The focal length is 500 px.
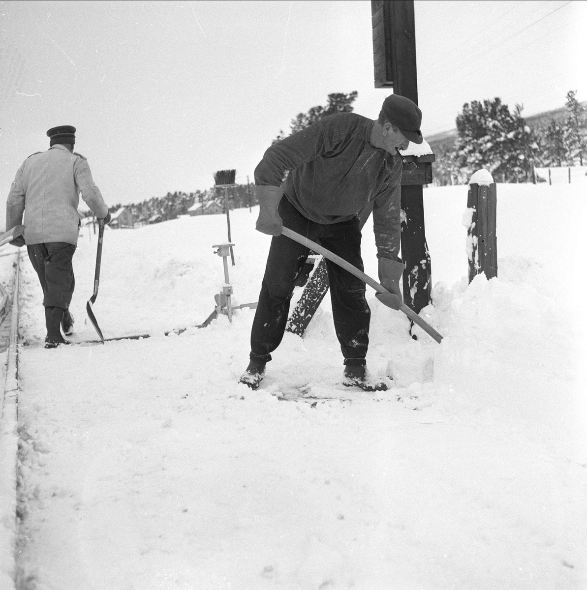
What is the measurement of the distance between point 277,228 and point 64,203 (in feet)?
7.84

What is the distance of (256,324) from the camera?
3.07 metres

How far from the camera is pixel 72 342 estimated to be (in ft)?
14.2

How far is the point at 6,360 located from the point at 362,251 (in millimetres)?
6851

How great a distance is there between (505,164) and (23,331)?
185 ft

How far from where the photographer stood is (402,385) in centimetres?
303

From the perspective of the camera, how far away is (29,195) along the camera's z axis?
4102mm

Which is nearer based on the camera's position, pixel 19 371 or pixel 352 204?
pixel 352 204

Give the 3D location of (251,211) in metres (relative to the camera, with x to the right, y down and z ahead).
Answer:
(-2.16, -4.31, 26.09)

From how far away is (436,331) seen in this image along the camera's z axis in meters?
3.26

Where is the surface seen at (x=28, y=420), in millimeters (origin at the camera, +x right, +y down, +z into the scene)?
(-1303, 617, 2486)

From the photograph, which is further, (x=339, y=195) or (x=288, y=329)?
(x=288, y=329)

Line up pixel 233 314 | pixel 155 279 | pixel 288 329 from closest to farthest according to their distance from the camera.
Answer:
pixel 288 329 → pixel 233 314 → pixel 155 279

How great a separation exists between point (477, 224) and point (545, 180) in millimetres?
47313

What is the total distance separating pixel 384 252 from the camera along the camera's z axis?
3.05 m

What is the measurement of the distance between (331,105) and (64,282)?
12.8 m

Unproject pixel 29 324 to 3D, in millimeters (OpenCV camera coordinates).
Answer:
(-2815, 318, 5391)

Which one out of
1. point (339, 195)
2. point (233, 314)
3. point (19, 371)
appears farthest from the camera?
point (233, 314)

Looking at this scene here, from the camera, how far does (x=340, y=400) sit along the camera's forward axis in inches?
108

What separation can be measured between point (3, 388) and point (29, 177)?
2.02 m

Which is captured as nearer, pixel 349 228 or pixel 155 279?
pixel 349 228

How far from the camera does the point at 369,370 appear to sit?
10.6ft

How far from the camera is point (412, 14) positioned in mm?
3525
